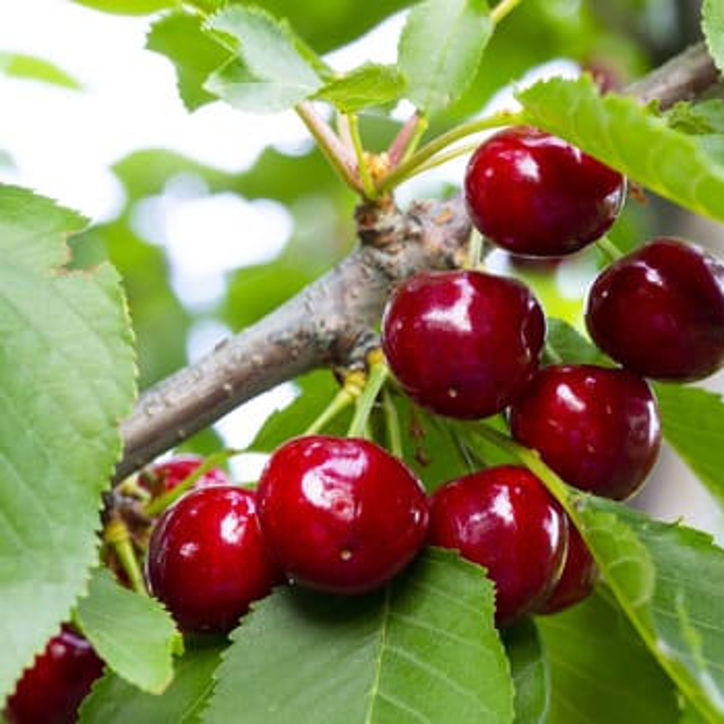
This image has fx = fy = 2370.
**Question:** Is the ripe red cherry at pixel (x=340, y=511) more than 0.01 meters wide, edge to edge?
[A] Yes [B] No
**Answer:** A

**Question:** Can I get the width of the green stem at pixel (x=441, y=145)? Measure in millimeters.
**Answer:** 2 millimeters

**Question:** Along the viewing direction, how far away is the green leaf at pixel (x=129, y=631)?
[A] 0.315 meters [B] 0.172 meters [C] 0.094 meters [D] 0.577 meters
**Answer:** A

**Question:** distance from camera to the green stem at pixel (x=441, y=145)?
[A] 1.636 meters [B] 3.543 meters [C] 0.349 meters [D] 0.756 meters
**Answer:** C

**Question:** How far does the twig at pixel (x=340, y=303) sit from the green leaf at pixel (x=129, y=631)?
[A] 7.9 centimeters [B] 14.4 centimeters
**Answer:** A

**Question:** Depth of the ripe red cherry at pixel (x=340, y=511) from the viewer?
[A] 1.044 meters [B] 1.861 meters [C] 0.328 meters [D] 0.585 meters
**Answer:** C

